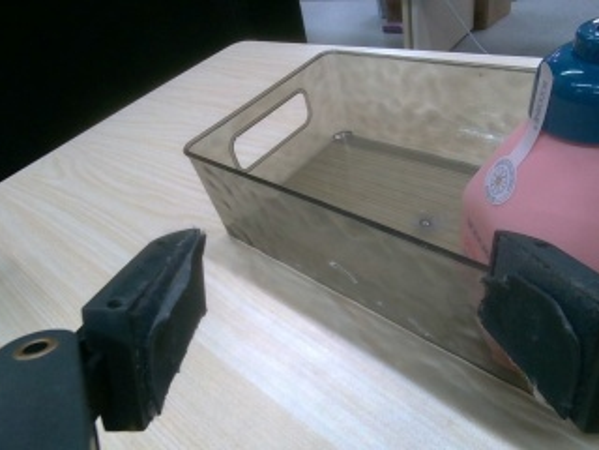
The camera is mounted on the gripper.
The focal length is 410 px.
- Let me know the depth of the bottle at x=590, y=197.
- 4.8 inches
- Let me know the depth of the point at x=201, y=387.
- 8.8 inches
- Let me know the depth of the point at x=100, y=160.
- 17.9 inches
